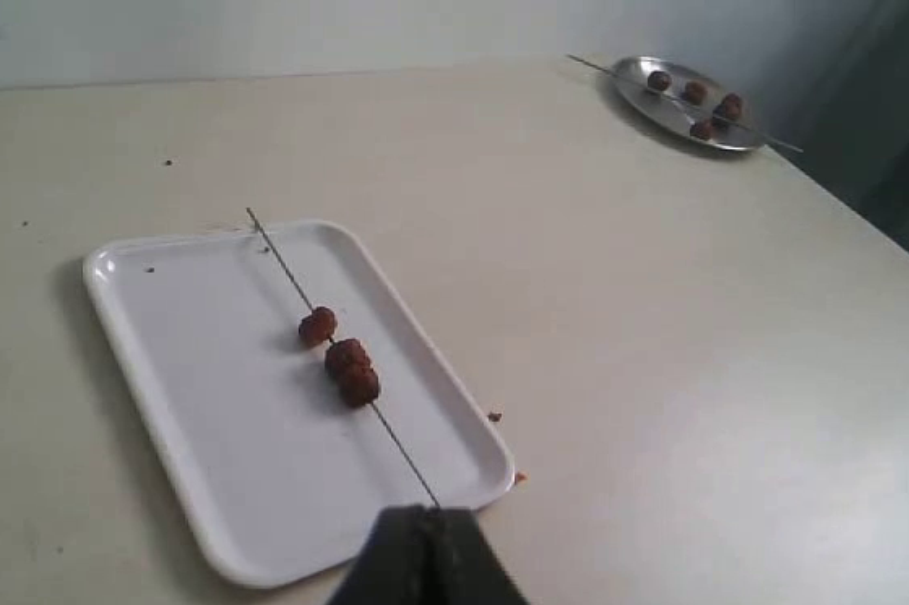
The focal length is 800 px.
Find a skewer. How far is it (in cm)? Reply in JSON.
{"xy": [252, 214], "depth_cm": 58.1}
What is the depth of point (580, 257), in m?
0.68
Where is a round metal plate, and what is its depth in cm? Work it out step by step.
Pixel: (671, 114)
Edges: (613, 66), (761, 140)
Span in pixels = √((761 − 613)² + (140 − 66)²) = 165 px
Actual span ≈ 19.6 cm
Distance = focal length × actual span / span in pixels = 800 × 19.6 / 165 = 95.0 cm
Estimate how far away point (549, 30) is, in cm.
89.7
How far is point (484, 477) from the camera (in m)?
0.48
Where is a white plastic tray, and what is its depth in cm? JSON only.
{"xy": [284, 477], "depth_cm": 44.3}
